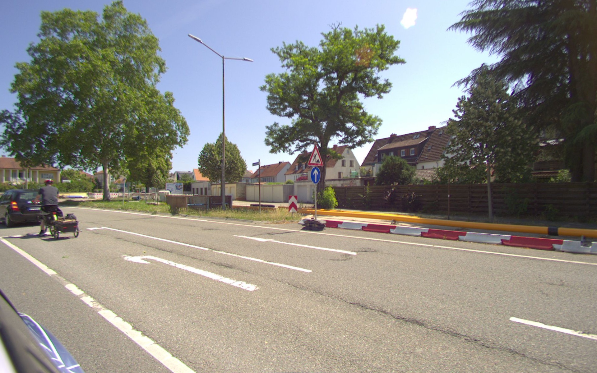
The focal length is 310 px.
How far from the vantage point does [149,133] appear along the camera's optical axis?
114 feet

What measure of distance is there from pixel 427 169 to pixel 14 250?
4750cm

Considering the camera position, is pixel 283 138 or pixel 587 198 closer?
pixel 587 198

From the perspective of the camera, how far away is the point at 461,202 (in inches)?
716

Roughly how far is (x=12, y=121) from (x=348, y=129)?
34301mm

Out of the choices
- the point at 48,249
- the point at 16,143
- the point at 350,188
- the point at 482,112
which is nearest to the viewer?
the point at 48,249

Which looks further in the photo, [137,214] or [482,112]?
[137,214]

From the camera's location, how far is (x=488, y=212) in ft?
55.7

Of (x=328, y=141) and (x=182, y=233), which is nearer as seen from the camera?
(x=182, y=233)

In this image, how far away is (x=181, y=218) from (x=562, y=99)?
21.1 metres

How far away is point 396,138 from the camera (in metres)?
56.8

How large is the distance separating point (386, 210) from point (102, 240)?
17765 millimetres

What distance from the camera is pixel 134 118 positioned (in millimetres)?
33461

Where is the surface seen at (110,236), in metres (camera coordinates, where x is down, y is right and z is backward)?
(1.63, -6.03, -10.23)

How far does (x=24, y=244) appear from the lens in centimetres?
887

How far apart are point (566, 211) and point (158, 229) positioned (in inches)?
712

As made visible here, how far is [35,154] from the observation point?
33.5 m

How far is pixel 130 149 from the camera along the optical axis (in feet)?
114

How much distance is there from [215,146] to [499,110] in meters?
30.7

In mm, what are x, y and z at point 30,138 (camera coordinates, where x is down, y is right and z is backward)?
(-4560, -26455, -31211)

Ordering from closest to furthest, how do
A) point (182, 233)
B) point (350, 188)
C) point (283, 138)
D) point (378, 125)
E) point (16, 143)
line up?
point (182, 233) → point (378, 125) → point (283, 138) → point (350, 188) → point (16, 143)

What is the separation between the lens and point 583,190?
45.7 ft

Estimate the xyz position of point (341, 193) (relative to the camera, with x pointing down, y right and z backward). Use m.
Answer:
(0.68, 3.96, -25.86)
